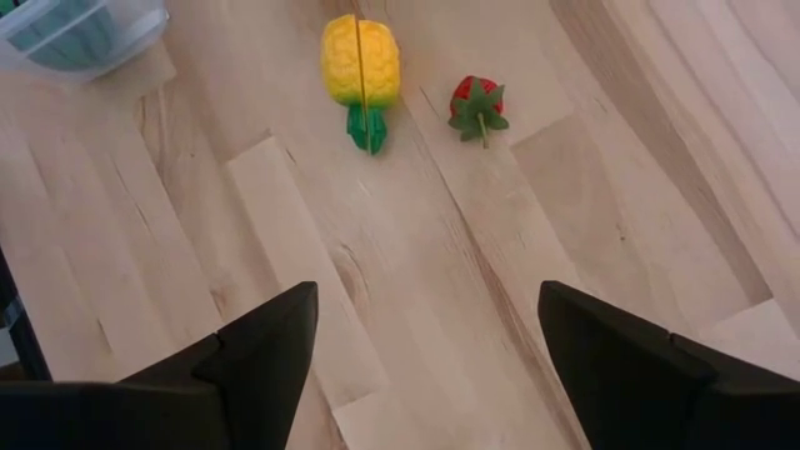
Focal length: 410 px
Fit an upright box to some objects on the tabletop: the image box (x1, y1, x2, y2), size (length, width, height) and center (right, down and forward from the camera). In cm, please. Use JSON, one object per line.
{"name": "yellow toy pineapple", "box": [321, 15, 400, 155], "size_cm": [7.3, 4.4, 4.7], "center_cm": [-2.2, -8.3, 25.5]}
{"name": "red toy strawberry", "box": [449, 75, 509, 148], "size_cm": [3.6, 3.3, 3.4], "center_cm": [4.9, -6.8, 25.1]}

